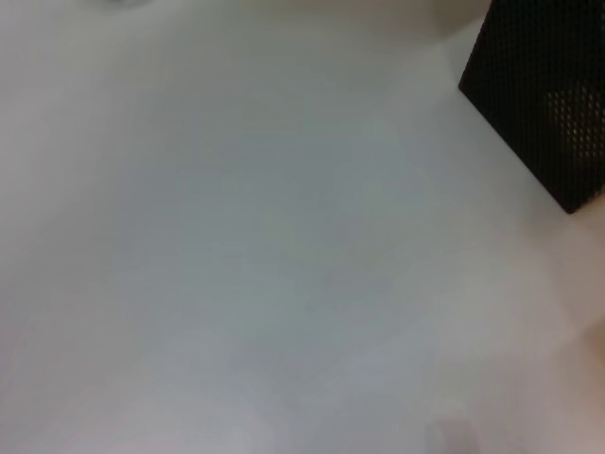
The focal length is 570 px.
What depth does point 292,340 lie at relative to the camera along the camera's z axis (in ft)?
0.694

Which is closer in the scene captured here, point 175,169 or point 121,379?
point 121,379

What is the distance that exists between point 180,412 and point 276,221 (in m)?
0.079

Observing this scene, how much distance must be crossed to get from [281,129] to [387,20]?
7.2cm

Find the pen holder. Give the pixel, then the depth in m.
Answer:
(548, 105), 0.201 m

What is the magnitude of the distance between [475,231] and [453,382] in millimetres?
59

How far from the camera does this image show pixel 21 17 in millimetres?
263

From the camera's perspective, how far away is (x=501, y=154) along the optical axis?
0.773 ft

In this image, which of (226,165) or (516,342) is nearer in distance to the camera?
(516,342)

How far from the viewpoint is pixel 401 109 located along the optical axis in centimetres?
24.4

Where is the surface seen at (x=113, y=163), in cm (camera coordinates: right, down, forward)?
(-8.0, -2.7, 23.7)

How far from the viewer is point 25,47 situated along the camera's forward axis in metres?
0.257

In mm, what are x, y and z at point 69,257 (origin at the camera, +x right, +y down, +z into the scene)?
(-93, 11, 224)

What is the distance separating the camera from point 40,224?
0.229 meters

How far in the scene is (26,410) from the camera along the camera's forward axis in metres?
0.205

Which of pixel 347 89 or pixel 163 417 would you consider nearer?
pixel 163 417

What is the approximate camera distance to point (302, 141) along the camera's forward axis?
0.240 m

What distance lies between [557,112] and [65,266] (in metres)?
0.189
